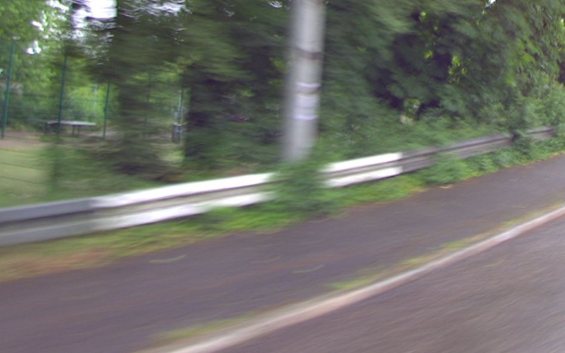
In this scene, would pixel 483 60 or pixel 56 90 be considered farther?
pixel 483 60

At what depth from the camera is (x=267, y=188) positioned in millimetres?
6635

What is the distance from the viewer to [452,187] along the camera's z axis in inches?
326

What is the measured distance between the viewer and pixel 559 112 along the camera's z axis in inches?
495

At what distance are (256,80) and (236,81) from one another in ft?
1.22

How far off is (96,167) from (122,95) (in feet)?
2.73

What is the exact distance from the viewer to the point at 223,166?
7.66m

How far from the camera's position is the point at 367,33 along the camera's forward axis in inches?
373

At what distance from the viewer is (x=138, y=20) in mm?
6928

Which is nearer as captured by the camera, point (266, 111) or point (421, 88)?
point (266, 111)

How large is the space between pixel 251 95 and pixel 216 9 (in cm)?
211

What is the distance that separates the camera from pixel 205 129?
8.24 metres

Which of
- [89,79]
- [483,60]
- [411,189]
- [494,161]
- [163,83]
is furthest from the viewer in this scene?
[483,60]

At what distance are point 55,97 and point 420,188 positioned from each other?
543 centimetres

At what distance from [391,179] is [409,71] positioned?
629 cm

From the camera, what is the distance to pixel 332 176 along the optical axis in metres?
7.20

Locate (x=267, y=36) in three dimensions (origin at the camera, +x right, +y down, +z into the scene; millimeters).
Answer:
(-207, -1827, 8025)

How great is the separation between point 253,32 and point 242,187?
2430mm

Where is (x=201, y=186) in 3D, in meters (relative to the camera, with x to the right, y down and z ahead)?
(-0.79, 0.09, 6.26)

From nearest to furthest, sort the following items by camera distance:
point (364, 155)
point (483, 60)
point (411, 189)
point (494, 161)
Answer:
point (411, 189) → point (364, 155) → point (494, 161) → point (483, 60)

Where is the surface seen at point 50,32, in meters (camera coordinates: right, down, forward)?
(-2.87, -1.75, 7.86)

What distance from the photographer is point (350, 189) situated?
7522 mm
